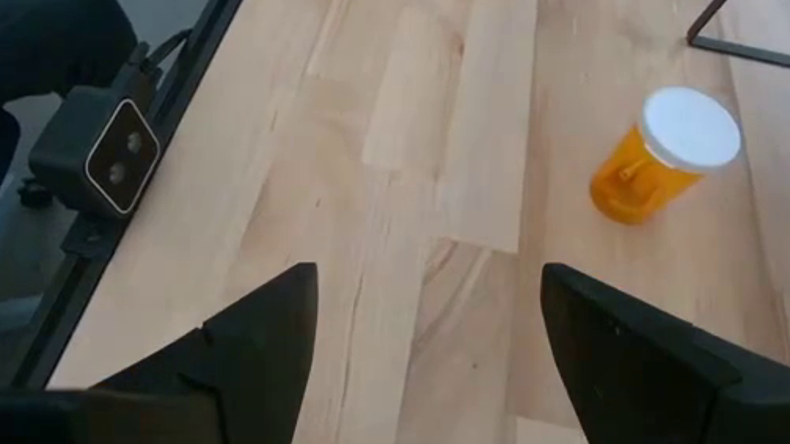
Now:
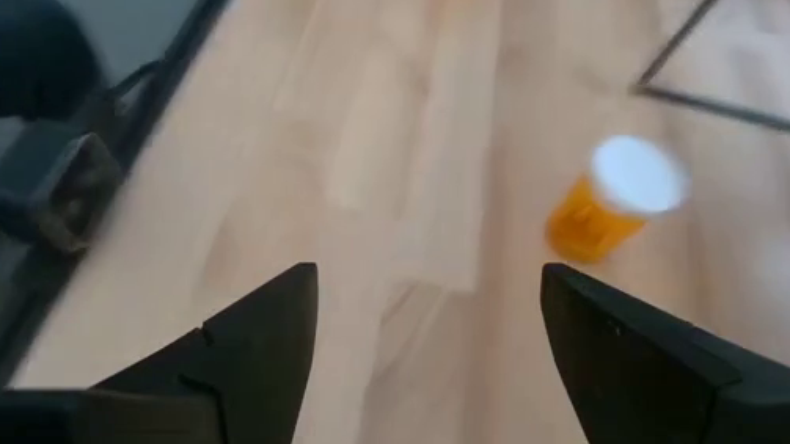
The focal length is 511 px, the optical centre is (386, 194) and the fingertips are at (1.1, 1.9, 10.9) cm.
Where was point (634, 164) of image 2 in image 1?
[685, 117]
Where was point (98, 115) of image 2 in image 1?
[134, 83]
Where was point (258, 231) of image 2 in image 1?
[297, 196]
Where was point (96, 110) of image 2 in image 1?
[133, 79]
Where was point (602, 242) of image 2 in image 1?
[649, 201]
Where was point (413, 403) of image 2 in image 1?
[457, 362]
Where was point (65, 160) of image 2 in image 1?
[102, 129]
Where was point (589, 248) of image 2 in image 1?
[635, 207]
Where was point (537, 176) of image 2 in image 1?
[580, 133]
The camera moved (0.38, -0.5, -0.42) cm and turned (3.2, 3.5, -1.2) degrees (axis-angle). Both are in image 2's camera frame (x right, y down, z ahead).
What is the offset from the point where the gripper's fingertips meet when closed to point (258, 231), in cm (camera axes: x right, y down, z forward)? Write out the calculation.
Same point in image 1: (297, 196)
Lens distortion: small
Corrected for the turn = (297, 196) rotated by (-3.2, -3.5, 1.2) degrees = (264, 223)
Disparity in y = 223 − 231 = -8 px, too small to triangulate
Depth ≈ 26.7 cm
Right of the camera = (x − centre x) × depth ÷ focal length = (258 − 386) × 26.7 ÷ 511 = -6.7 cm
Down from the camera = (y − centre y) × depth ÷ focal length = (231 − 194) × 26.7 ÷ 511 = 1.9 cm
From the fingertips = (right, down, depth) − fingertips = (-6.7, 1.9, 26.7) − (1.1, 1.9, 10.9) = (-7.8, 0.0, 15.8) cm
Is that point where the fingertips would close? no
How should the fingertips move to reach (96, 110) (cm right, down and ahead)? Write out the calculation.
Same point in image 1: (133, 79)
Lens distortion: small, but there's too little parallax to triangulate reliably
Depth ≈ 24.7 cm
Right of the camera = (x − centre x) × depth ÷ focal length = (96 − 386) × 24.7 ÷ 511 = -14.0 cm
Down from the camera = (y − centre y) × depth ÷ focal length = (110 − 194) × 24.7 ÷ 511 = -4.1 cm
From the fingertips = (right, down, depth) − fingertips = (-14.0, -4.1, 24.7) − (1.1, 1.9, 10.9) = (-15.1, -6.0, 13.8) cm
Is that point where the fingertips would close? no
